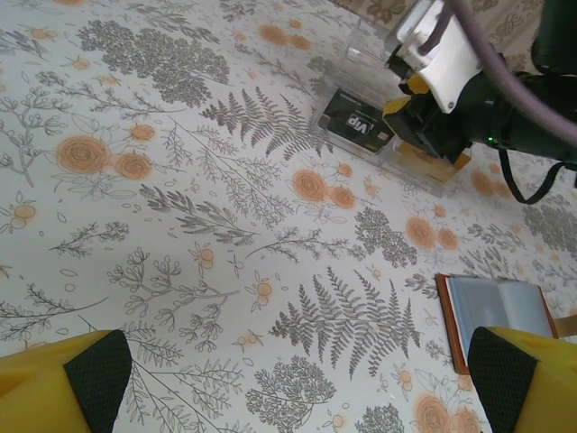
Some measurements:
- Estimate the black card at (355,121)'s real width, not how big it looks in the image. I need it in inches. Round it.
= 2
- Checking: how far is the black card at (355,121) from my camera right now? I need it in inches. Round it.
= 16
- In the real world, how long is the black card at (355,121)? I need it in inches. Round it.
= 3
